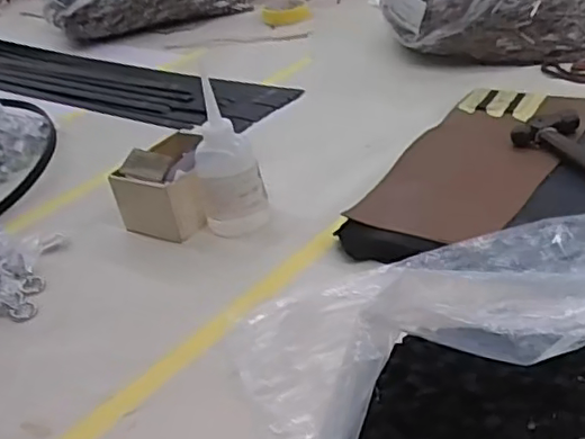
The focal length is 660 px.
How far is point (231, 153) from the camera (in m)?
0.627
